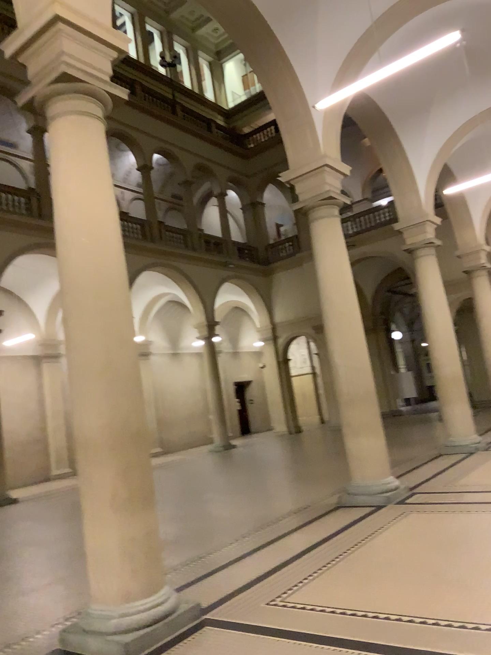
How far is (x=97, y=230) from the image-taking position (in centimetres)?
416

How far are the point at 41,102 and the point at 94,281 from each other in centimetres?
160

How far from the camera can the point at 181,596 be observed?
4273 mm

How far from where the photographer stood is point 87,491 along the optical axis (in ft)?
12.7

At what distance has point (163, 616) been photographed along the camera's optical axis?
12.5ft

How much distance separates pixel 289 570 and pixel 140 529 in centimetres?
148

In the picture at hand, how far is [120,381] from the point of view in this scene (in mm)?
4012

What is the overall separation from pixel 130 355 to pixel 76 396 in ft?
1.59

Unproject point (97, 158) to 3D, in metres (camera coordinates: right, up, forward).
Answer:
(-1.15, 1.27, 4.28)

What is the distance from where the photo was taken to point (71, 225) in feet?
13.6

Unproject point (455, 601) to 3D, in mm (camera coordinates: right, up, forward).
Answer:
(1383, -1841, 3574)

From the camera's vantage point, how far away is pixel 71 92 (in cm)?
436

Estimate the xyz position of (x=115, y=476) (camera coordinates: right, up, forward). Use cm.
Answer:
(-91, -110, 385)

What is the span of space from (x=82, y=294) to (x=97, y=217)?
0.62m

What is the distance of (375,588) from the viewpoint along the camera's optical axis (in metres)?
3.96

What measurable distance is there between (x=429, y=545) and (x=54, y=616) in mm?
3170

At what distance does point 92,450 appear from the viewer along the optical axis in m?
3.89
